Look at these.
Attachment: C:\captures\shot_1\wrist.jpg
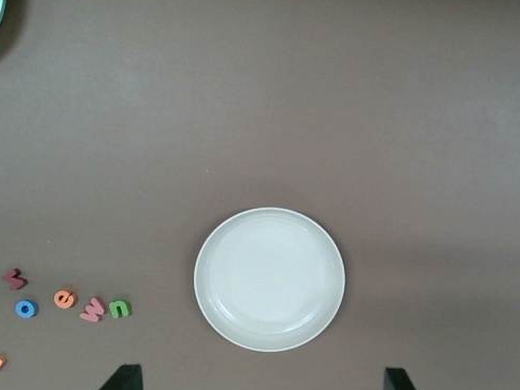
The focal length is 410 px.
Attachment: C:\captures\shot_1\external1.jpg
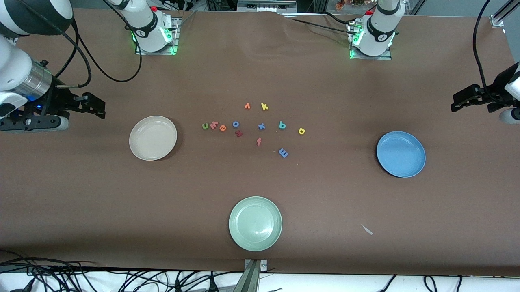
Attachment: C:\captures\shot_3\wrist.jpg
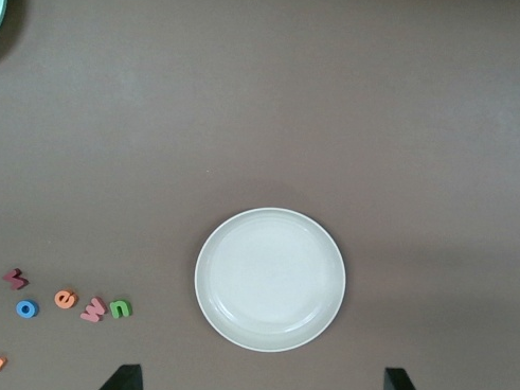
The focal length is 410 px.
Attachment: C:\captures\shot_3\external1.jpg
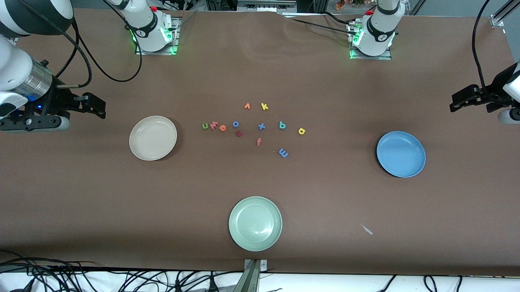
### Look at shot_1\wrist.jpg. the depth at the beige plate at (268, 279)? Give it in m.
0.562

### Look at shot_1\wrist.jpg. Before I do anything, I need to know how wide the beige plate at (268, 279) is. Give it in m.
0.201

